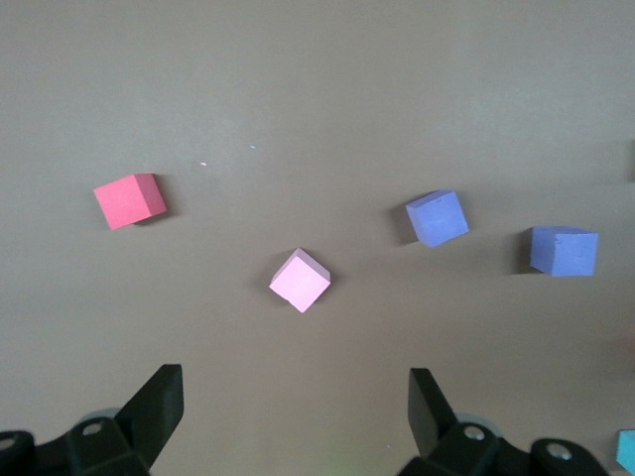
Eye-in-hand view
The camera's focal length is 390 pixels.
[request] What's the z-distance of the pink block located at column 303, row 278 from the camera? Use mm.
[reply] ~538 millimetres
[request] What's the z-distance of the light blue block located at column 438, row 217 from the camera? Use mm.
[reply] ~527 millimetres
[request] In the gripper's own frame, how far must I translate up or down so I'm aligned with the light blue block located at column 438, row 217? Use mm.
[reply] up 64 millimetres
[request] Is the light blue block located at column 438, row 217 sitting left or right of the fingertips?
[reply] right
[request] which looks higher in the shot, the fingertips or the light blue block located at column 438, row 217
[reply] the light blue block located at column 438, row 217
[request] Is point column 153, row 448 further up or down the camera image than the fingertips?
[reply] down
